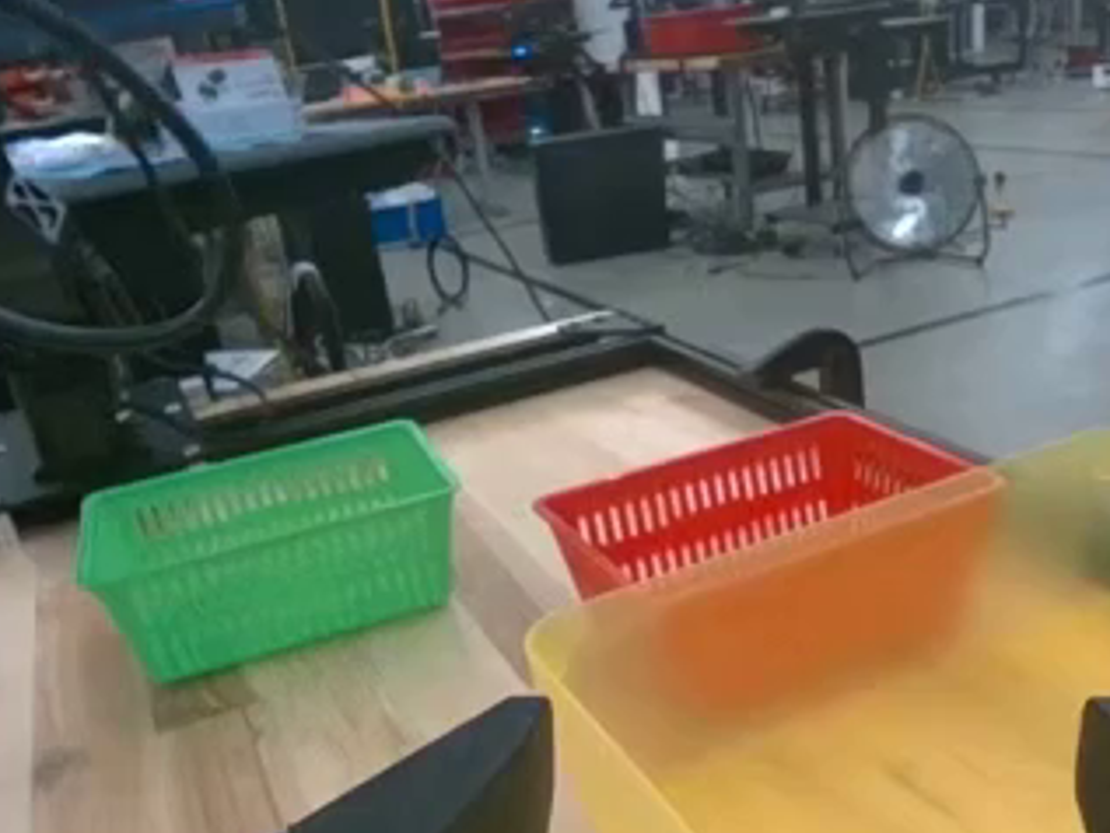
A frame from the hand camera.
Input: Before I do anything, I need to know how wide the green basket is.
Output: I'd say 5.5 in.
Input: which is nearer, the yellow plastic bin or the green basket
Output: That would be the yellow plastic bin.
